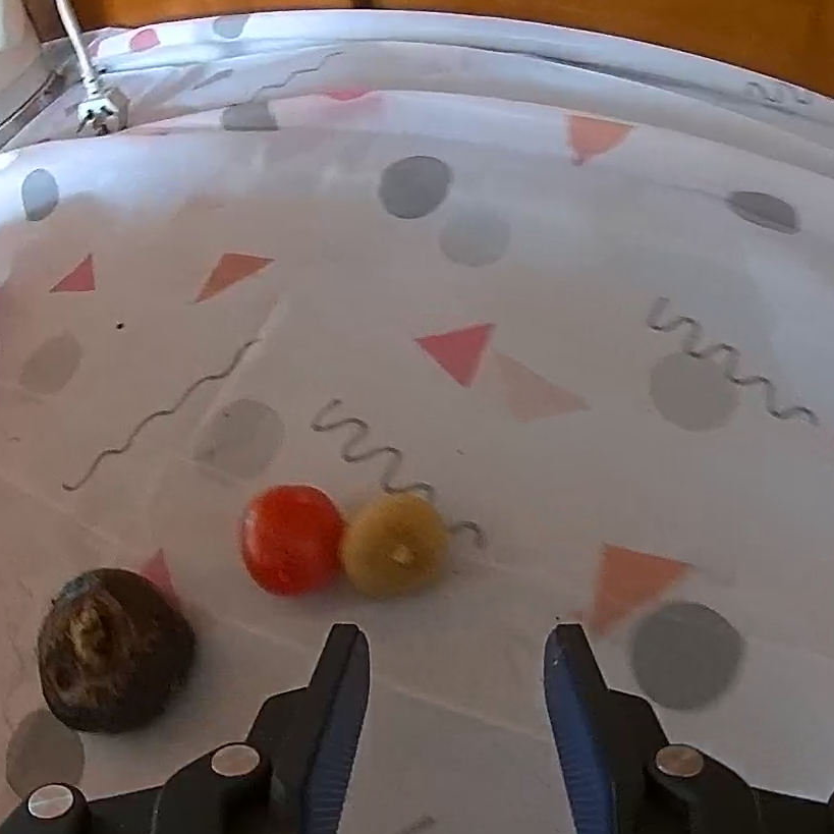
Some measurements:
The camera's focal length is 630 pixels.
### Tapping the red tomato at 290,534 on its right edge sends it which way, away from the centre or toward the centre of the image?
Away from the centre

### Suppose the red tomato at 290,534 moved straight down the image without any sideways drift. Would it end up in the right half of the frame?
No

